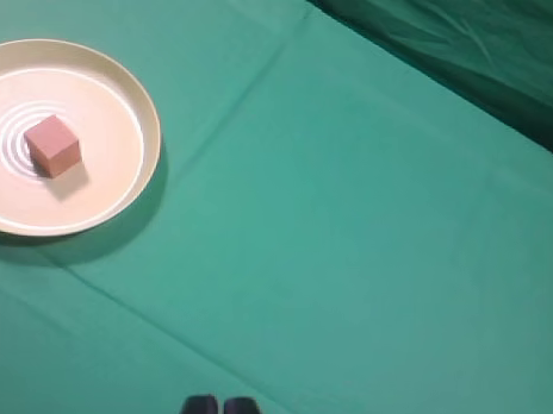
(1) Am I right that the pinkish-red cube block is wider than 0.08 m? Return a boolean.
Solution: False
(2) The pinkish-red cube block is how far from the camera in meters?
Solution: About 0.459 m
